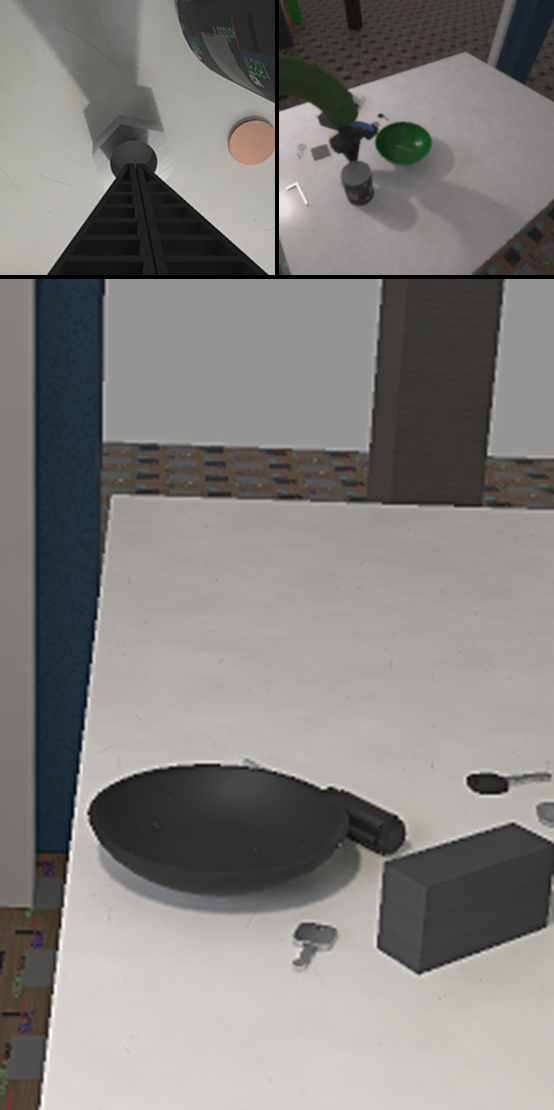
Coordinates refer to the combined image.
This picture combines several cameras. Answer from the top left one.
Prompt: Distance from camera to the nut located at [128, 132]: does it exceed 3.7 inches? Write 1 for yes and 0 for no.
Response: 1

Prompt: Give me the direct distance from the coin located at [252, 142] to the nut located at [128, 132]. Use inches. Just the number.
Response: 2.4

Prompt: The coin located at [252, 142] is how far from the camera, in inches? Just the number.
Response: 7.5

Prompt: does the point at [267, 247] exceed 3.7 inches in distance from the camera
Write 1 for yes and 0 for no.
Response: 1

